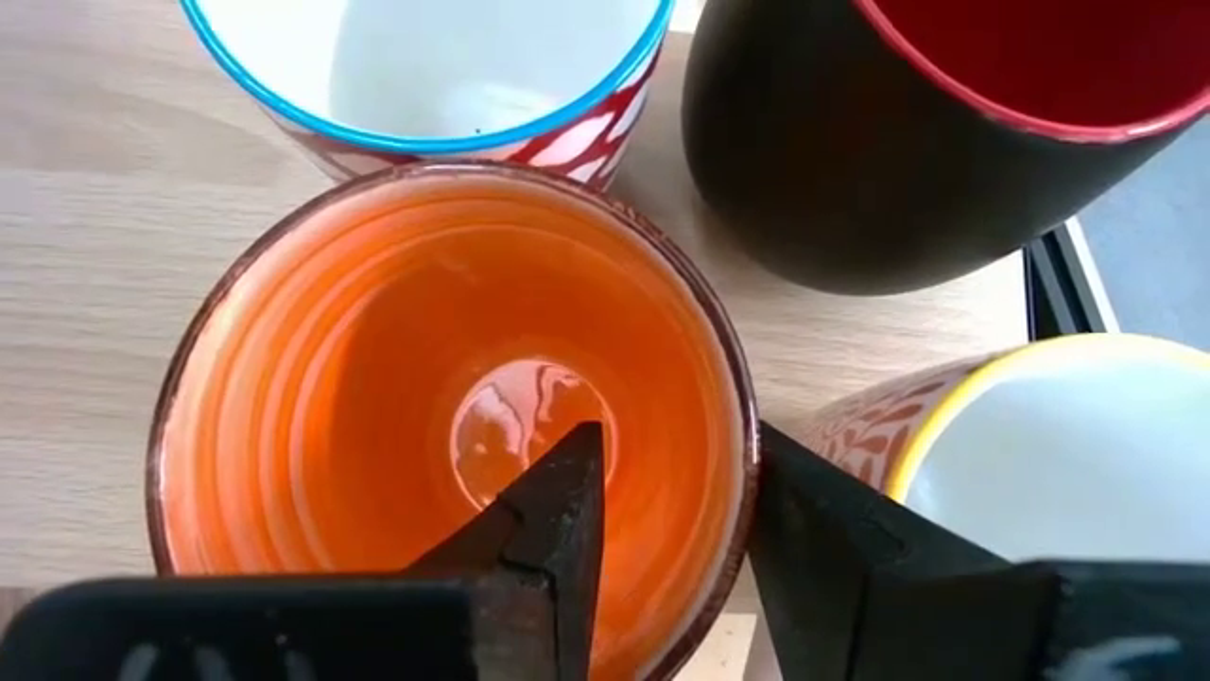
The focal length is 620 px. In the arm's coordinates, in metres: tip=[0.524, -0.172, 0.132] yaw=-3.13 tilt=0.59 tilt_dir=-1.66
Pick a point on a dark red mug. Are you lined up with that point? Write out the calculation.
Dark red mug: pixel (925, 131)
Going straight down, the gripper lands at: (631, 462)
Error right in the image: about 0.042 m
Error up in the image: about 0.053 m
Image right, in the arm's axes = (cos(yaw), sin(yaw)) = (cos(-3.13), sin(-3.13)) = (-1.000, -0.012)
Image up, in the arm's axes = (-sin(yaw), cos(yaw)) = (0.012, -1.000)
Move = error right * image right + error up * image up = 0.042 * (-1.000, -0.012) + 0.053 * (0.012, -1.000) = (-0.041, -0.054) m
Target = tip + move = (0.524, -0.172) + (-0.041, -0.054) = (0.483, -0.226) m
Length of the move = sqrt((-0.041)^2 + (-0.054)^2) = 0.068 m
Lined up (within 0.02 m)? 0.068 >= 0.02, so no
